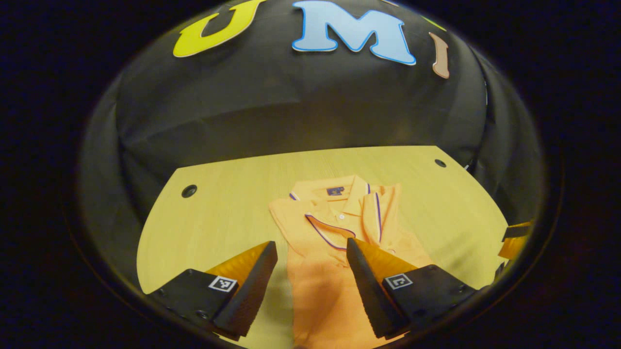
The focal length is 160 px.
Q1. i need the depth for the orange shirt
A1. 0.226 m

Q2. Where in the image do you see the wooden table, and how far from the camera (in metres)?
A2. 219,218, 0.304 m

